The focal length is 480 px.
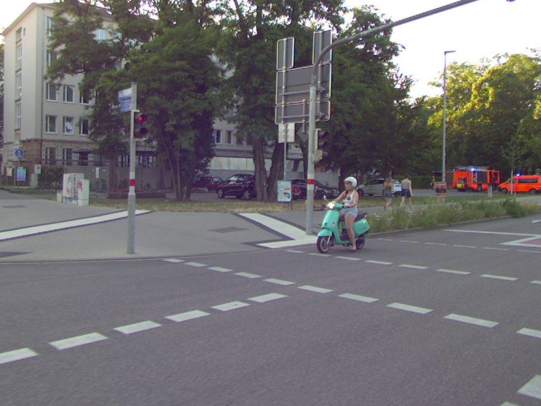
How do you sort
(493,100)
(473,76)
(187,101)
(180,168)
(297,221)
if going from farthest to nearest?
(473,76), (493,100), (180,168), (187,101), (297,221)

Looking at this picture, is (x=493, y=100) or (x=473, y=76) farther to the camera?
(x=473, y=76)

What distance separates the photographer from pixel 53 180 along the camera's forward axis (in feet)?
122

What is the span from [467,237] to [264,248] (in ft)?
20.8

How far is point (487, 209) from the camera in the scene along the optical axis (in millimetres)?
22255

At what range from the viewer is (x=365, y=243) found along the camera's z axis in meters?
12.2

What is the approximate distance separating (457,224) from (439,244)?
6.81 metres

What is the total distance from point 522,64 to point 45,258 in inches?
3526

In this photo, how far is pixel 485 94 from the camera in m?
78.5

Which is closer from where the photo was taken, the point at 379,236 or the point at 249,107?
the point at 379,236

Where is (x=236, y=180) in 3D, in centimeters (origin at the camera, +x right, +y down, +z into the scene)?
(-223, -144, 3138)

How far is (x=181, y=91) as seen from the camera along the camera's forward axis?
23.4 metres

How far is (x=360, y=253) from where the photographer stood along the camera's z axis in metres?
10.8

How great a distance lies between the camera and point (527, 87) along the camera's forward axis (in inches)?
3026

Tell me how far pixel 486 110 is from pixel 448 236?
69.9m

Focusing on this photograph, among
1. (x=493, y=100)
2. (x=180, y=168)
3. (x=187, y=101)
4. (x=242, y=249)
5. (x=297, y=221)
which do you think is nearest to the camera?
(x=242, y=249)

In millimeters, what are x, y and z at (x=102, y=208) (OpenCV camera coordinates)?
(-6846, 214, 18807)

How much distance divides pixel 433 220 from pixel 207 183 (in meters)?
27.4

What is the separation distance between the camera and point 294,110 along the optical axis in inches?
591

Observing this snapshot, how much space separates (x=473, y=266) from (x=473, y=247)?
3.11m

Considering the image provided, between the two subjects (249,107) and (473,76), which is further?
(473,76)

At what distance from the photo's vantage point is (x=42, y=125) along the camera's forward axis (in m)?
45.0

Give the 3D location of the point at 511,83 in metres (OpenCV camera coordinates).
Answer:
(34.24, -16.77, 75.67)
